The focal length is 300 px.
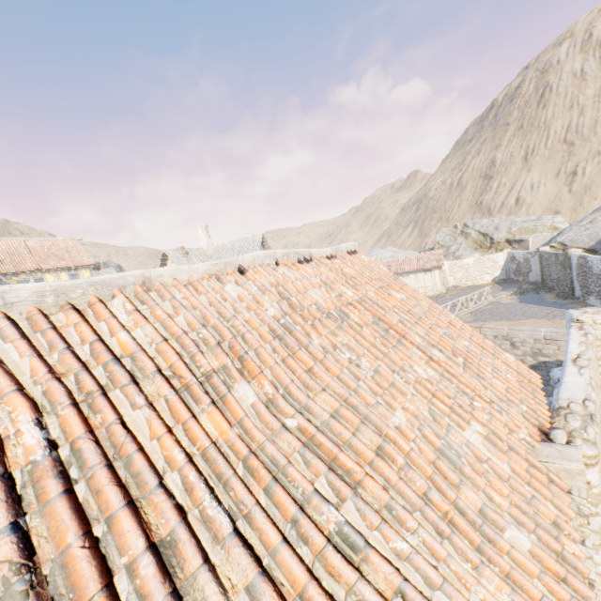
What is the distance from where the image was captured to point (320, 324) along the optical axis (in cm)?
363

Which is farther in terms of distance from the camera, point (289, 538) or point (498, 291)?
point (498, 291)

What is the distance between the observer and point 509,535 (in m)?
2.34

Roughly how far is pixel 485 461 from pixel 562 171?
65.6m

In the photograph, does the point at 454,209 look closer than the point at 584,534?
No

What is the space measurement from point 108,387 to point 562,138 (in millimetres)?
75514

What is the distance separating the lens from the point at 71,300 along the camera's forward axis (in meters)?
2.28

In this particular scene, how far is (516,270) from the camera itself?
30266 mm

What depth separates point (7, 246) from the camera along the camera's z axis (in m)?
24.4

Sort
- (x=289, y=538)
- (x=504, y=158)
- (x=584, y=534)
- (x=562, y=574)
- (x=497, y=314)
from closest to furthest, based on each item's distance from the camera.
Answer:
1. (x=289, y=538)
2. (x=562, y=574)
3. (x=584, y=534)
4. (x=497, y=314)
5. (x=504, y=158)

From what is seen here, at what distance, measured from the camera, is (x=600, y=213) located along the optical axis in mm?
25656

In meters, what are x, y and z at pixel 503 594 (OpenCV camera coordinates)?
(1.31, 1.90, 1.94)

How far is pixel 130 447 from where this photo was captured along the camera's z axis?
1.65 m

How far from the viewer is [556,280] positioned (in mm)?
23078

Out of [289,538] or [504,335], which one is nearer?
[289,538]

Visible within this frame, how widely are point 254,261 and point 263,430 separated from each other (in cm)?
236

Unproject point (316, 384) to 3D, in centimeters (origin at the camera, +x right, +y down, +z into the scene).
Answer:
(15, 75, 267)

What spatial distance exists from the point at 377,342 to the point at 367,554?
2.30 m

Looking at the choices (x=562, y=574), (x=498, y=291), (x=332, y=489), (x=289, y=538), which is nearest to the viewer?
(x=289, y=538)

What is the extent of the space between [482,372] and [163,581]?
4.63 m

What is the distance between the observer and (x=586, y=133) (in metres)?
50.0

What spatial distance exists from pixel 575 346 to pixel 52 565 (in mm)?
8536

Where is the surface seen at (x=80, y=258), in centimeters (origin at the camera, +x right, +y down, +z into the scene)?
(-2007, -381, 2739)
